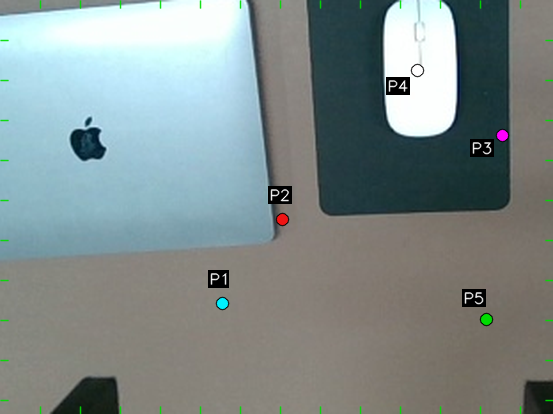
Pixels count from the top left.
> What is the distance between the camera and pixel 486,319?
60.8 cm.
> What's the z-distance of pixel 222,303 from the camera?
64.1 cm.
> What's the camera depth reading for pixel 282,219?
61.0 cm.
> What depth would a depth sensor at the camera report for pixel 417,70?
54.6 cm.
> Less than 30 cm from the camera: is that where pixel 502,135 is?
No.
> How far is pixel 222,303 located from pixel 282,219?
9.7 cm.
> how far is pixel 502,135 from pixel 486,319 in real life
16.9 cm.
